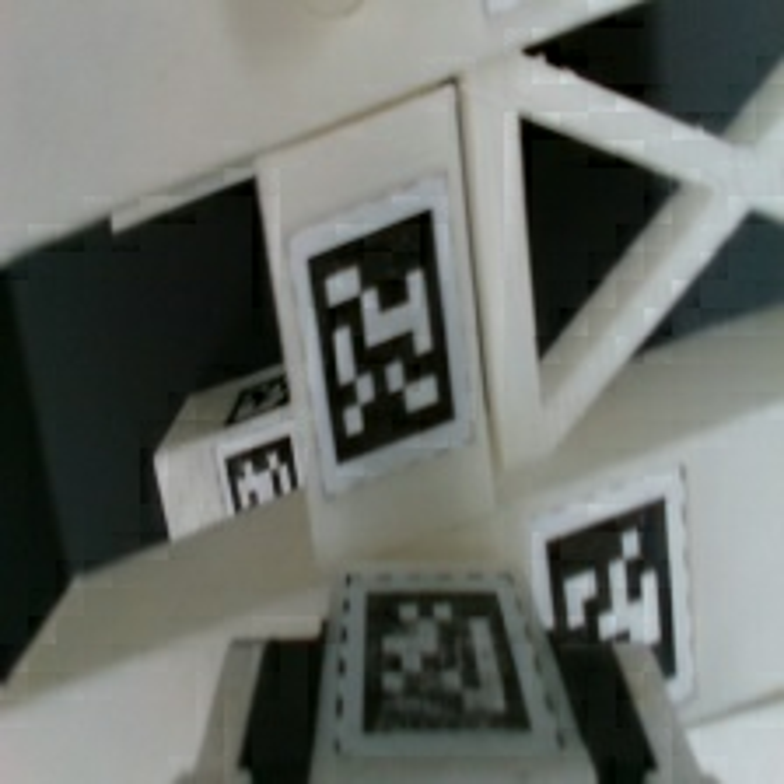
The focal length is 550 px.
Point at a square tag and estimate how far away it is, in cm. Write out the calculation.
Pixel: (425, 663)
Edges: (337, 665), (533, 665)
Size in the image = 533 − 337 = 196 px
True size ≈ 2.4 cm
Distance = focal length × true size / size in the image = 550 × 2.4 / 196 = 6.7 cm
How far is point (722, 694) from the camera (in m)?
0.10
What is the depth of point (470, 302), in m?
0.09
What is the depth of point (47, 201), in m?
0.08
